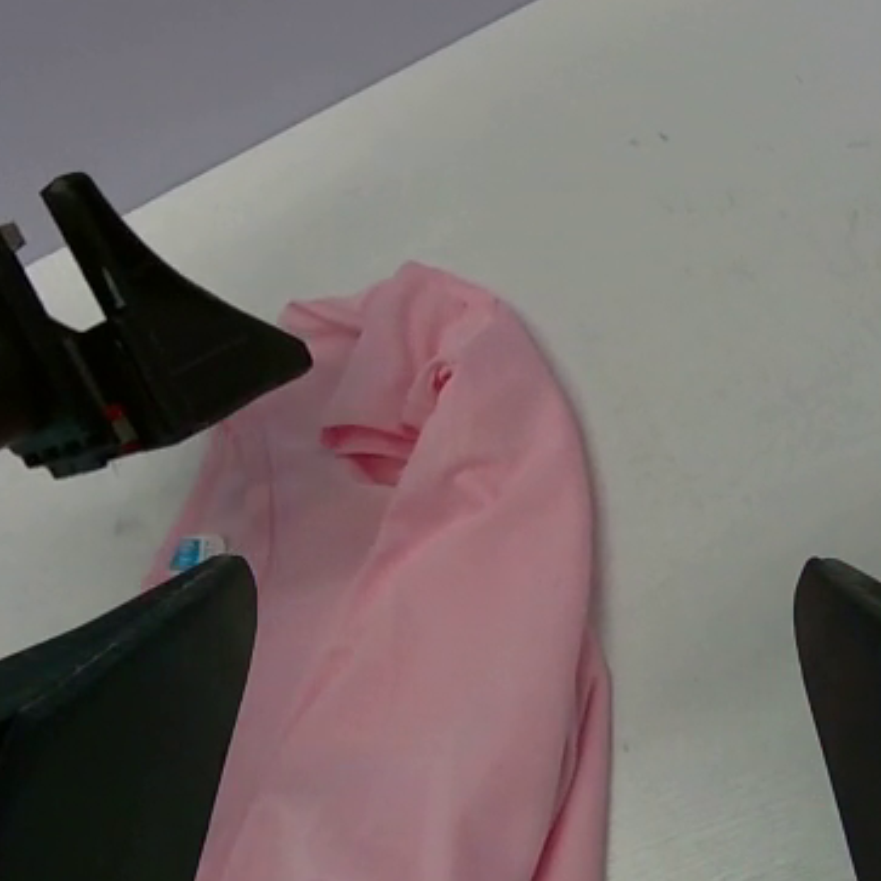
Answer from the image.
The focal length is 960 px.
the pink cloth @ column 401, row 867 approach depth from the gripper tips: 3.3 centimetres
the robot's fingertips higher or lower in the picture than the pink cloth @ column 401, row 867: Higher
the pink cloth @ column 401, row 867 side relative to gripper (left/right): Left
